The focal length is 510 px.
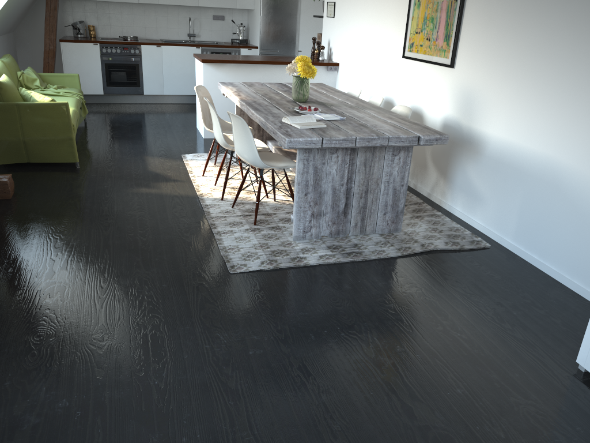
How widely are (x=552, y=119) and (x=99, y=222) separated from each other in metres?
3.12

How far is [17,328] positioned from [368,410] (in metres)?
1.70

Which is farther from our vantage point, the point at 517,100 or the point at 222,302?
the point at 517,100

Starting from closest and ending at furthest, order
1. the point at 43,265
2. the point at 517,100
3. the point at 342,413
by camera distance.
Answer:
1. the point at 342,413
2. the point at 43,265
3. the point at 517,100

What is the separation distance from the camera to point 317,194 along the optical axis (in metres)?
3.46

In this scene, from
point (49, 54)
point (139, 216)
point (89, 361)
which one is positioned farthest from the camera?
point (49, 54)

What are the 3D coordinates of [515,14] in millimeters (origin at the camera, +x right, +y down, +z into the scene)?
(1482, -1385, 3427)

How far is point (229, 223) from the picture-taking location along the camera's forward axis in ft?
12.4

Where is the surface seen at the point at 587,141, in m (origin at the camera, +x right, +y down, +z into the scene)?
(1.70, -0.46, 2.96)

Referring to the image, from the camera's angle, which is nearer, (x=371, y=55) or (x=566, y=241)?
(x=566, y=241)

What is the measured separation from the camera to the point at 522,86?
341 cm

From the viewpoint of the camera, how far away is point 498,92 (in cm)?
364

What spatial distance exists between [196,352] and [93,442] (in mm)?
615

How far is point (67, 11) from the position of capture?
25.7ft

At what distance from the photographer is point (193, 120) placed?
7.09m

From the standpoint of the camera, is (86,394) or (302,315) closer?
(86,394)

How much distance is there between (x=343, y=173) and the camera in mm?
3463

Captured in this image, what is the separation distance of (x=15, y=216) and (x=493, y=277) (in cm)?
333

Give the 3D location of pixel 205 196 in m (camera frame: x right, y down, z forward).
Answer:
(-0.75, -0.21, 4.28)

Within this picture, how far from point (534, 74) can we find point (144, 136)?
433cm

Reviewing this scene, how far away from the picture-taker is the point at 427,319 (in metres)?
2.73

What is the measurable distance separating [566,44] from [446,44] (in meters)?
1.21

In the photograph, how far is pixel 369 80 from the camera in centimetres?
554
